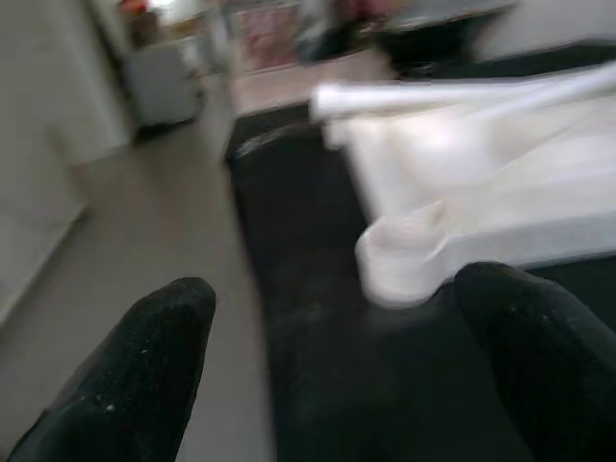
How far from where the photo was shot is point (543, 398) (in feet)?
0.23

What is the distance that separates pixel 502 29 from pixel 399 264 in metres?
1.03

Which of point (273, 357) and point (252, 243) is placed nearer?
point (273, 357)

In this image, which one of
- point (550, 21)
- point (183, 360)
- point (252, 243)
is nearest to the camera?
point (183, 360)

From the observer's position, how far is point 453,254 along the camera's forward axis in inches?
10.51

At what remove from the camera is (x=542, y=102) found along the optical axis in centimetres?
46.3

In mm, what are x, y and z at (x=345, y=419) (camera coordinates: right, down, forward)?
(17, 101, 210)

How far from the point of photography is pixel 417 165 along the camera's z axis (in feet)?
1.38

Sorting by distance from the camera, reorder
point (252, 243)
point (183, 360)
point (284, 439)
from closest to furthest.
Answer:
point (183, 360) < point (284, 439) < point (252, 243)

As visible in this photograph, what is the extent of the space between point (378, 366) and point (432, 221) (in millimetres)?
114

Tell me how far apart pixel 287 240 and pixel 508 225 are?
18.4 cm

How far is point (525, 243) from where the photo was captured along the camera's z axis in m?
0.27

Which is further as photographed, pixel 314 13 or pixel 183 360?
pixel 314 13

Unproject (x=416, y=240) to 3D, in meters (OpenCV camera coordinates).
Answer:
(0.073, 0.006, 0.275)

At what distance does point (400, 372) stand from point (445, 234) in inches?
4.00

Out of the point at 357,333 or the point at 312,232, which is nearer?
the point at 357,333

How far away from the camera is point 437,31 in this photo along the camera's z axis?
0.97 metres

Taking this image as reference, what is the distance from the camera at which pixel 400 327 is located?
256mm

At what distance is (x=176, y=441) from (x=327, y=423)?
152 mm

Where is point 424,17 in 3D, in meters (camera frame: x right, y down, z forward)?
(0.275, -0.523, 0.952)

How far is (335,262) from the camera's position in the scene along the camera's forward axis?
1.066 ft

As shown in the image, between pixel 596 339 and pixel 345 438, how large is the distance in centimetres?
16.6

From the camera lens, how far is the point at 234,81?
48.39 inches
